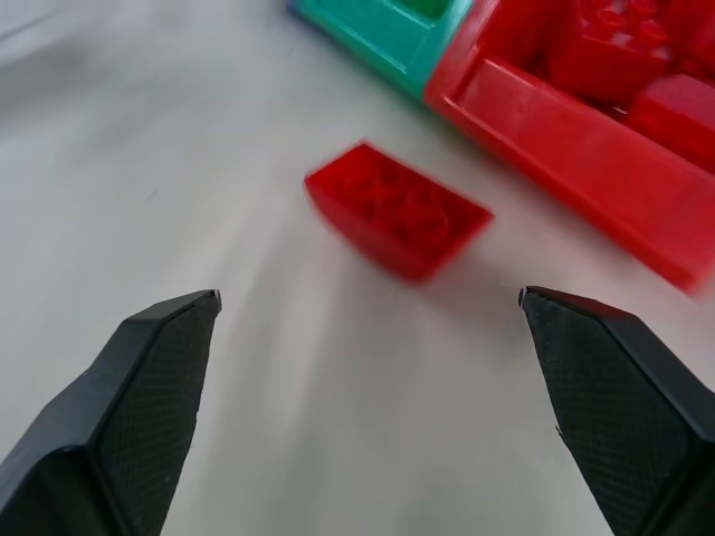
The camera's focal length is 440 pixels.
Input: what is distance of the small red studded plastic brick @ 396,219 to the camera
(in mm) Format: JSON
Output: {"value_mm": 149}
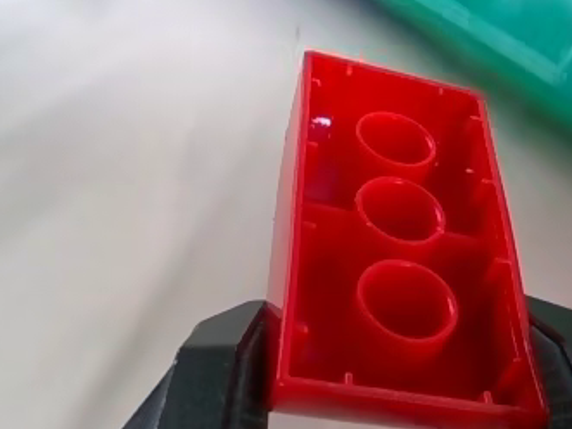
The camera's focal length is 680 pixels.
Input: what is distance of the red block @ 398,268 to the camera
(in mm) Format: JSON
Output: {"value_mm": 84}
